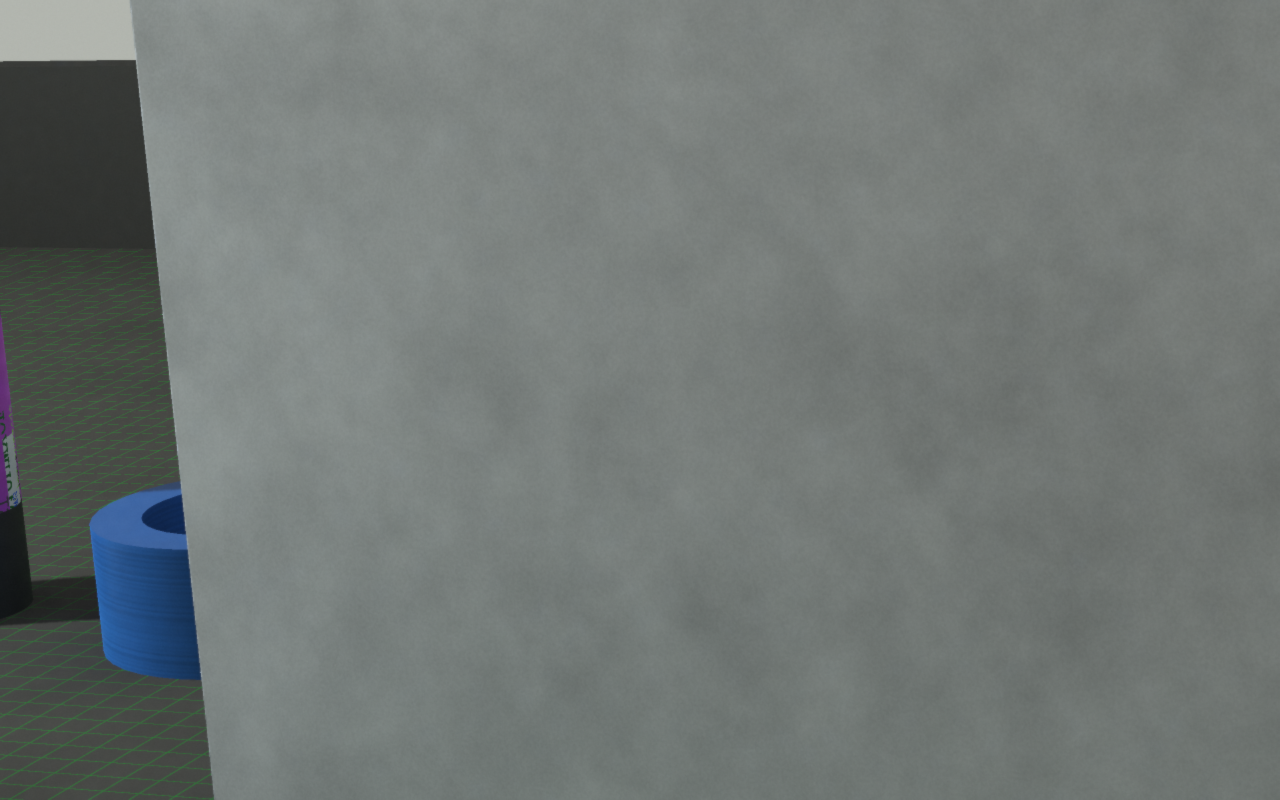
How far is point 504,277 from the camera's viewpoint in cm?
116.8

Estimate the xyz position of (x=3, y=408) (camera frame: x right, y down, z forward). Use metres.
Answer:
(-0.240, 0.003, 1.611)

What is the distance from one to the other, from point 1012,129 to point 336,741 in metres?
0.306

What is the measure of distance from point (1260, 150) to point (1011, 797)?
0.191 metres

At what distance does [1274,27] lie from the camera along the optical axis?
101.3cm

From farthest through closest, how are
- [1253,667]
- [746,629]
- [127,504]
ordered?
[127,504], [746,629], [1253,667]

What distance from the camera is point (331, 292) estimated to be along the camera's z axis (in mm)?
1205

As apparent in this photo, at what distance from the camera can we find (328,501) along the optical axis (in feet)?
4.016

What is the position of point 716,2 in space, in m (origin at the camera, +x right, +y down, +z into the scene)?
(0.020, -0.103, 1.106)

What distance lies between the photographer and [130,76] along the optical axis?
7.614 feet

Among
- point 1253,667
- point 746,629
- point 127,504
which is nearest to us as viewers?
point 1253,667

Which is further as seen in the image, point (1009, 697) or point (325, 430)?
point (325, 430)

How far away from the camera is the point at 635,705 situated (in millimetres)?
1175

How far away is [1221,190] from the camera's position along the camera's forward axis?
1.032 meters

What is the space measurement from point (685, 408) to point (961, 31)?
0.139m

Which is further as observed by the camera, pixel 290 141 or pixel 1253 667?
pixel 290 141

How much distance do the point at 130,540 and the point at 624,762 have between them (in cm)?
38.7

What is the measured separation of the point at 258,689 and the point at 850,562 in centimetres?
22.0

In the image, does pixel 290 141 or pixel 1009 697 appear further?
pixel 290 141

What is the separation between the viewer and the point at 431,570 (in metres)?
1.207

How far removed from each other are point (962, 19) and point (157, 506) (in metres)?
0.587

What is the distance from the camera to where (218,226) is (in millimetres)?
1225

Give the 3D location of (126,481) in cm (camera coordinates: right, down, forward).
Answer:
(-21.8, 3.5, 181.6)
